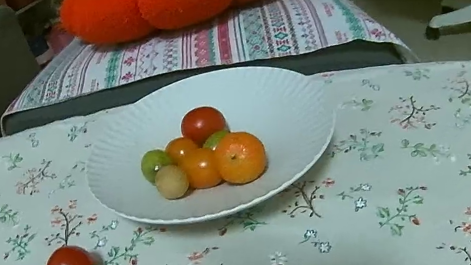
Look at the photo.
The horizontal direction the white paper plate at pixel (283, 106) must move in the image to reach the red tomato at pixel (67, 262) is left.
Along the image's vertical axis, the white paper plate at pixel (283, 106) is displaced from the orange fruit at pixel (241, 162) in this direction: up.
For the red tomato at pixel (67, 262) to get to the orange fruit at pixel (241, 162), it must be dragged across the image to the right.
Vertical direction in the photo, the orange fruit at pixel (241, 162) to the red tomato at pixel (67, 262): down.
